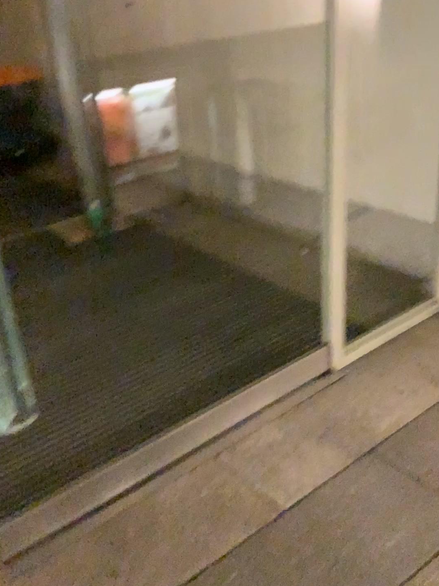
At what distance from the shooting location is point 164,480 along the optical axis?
197 cm

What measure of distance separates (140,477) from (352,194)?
1711 millimetres

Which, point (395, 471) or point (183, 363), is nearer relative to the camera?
point (395, 471)

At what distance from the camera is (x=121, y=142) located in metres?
4.27

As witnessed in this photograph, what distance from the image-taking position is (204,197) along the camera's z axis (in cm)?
408

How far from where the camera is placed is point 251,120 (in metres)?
3.51

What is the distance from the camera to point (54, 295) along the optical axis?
3088 mm

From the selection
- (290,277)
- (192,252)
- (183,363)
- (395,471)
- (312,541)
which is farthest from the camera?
(192,252)

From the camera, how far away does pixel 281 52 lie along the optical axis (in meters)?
3.20

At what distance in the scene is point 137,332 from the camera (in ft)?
9.00

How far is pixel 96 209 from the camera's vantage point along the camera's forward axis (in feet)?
12.3

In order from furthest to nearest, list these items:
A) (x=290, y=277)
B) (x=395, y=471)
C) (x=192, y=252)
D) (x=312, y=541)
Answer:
(x=192, y=252) > (x=290, y=277) > (x=395, y=471) > (x=312, y=541)

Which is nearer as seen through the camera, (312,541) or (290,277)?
(312,541)

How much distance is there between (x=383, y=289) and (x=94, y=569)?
5.71 feet

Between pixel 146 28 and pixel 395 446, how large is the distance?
2854mm

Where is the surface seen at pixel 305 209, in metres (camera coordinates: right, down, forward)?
(0.45, -0.44, 3.42)

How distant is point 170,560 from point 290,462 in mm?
471

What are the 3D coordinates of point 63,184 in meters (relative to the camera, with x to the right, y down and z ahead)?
(-1.09, -0.75, 4.62)

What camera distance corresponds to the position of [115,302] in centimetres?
301

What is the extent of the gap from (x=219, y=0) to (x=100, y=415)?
2.23 metres

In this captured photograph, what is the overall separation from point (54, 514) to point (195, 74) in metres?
2.72

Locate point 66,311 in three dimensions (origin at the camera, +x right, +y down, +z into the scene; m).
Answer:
(-0.67, 0.08, 2.94)

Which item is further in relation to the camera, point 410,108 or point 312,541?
point 410,108
